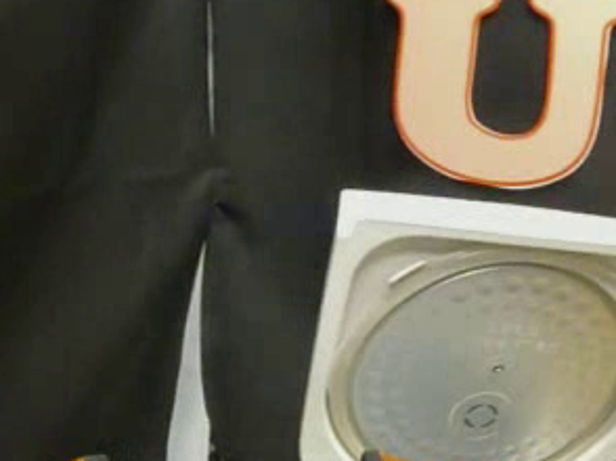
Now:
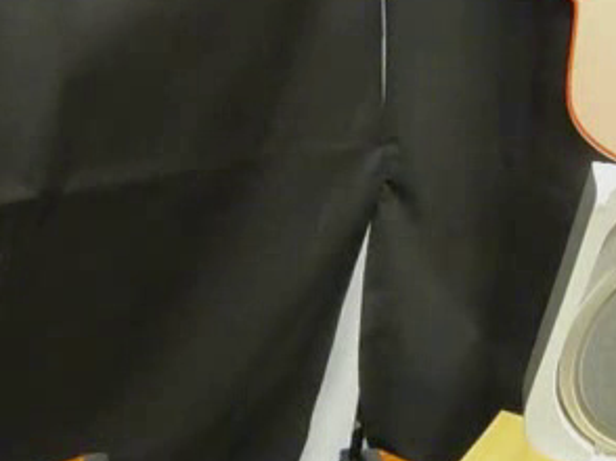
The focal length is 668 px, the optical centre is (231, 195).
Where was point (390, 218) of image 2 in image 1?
[224, 242]
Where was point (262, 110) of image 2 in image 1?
[69, 138]
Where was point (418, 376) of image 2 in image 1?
[265, 402]
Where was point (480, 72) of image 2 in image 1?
[308, 89]
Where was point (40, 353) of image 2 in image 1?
out of view
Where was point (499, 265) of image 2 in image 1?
hidden
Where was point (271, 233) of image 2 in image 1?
[89, 262]
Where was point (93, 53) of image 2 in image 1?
out of view
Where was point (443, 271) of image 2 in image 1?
[280, 292]
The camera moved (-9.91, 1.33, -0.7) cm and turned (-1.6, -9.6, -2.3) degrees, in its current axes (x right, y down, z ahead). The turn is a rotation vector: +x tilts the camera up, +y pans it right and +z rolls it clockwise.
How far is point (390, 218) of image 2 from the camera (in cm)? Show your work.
In image 1: (224, 242)
Lens distortion: too large to triangulate
Estimated depth: about 110.3 cm
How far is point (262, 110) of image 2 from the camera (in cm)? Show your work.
In image 1: (69, 138)
Lens distortion: too large to triangulate
Estimated depth: about 83.9 cm
